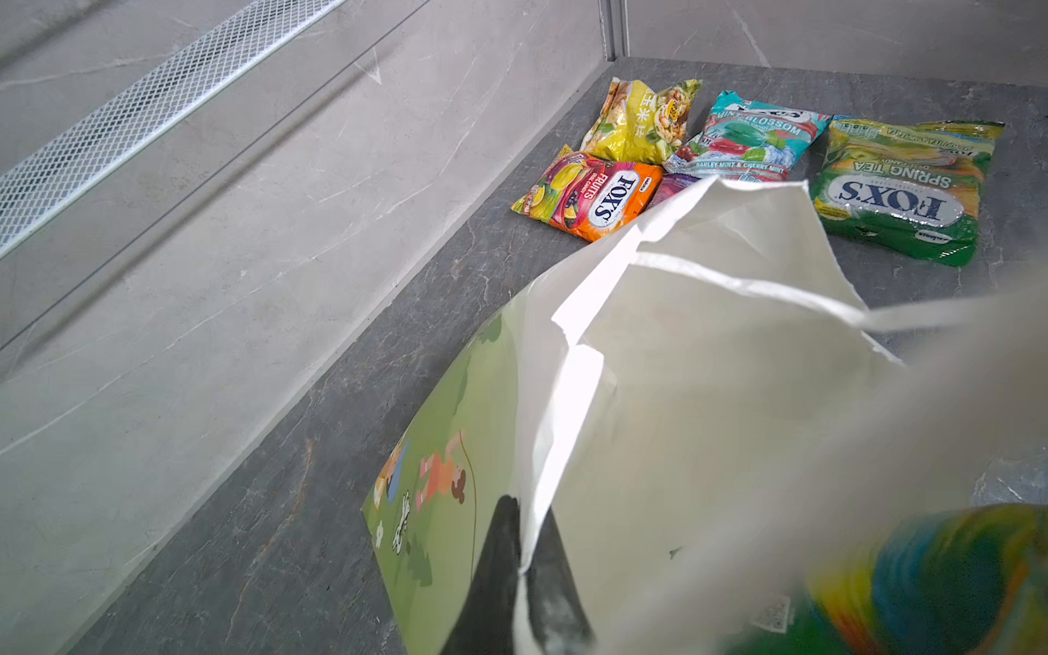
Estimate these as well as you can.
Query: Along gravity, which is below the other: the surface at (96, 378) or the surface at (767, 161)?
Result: The surface at (767, 161)
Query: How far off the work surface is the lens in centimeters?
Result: 35.1 centimetres
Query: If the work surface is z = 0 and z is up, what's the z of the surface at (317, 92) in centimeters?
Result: 22.1 centimetres
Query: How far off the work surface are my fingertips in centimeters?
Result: 24.8 centimetres
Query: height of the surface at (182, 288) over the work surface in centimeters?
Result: 16.8 centimetres
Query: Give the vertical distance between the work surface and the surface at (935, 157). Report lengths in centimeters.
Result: 2.0 centimetres
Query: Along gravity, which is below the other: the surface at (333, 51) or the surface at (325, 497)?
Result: The surface at (325, 497)
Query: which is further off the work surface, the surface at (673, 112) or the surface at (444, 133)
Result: The surface at (444, 133)
